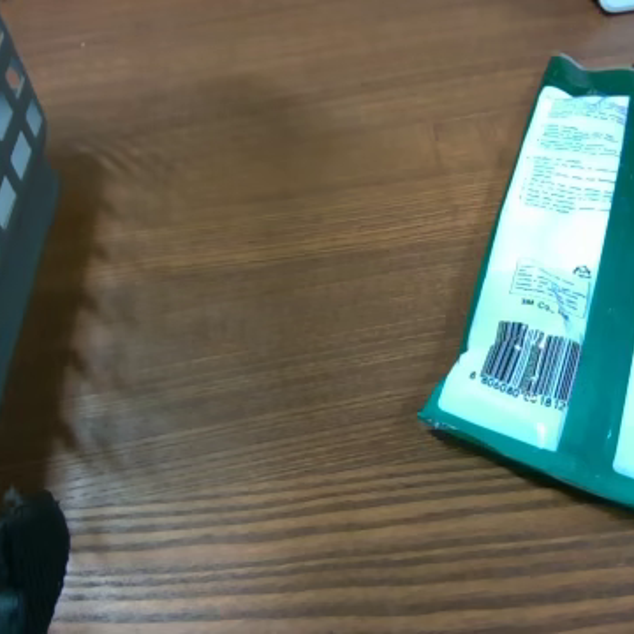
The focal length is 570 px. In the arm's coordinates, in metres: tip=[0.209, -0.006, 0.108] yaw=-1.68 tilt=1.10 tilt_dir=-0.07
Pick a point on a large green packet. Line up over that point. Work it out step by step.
Large green packet: pixel (620, 381)
Going straight down, the gripper lands: below the image
Offset right in the image ≈ 0.094 m
Offset up in the image ≈ 0.087 m
Image right, in the arm's axes = (cos(yaw), sin(yaw)) = (cos(-1.68), sin(-1.68)) = (-0.109, -0.994)
Image up, in the arm's axes = (-sin(yaw), cos(yaw)) = (0.994, -0.109)
Move = offset right * image right + offset up * image up = 0.094 * (-0.109, -0.994) + 0.087 * (0.994, -0.109) = (0.076, -0.103) m
New position = tip + move = (0.209, -0.006) + (0.076, -0.103) = (0.285, -0.109) m
Distance to move = sqrt(0.076^2 + (-0.103)^2) = 0.128 m
Lined up before the move (within 0.02 m)? 0.128 >= 0.02, so no
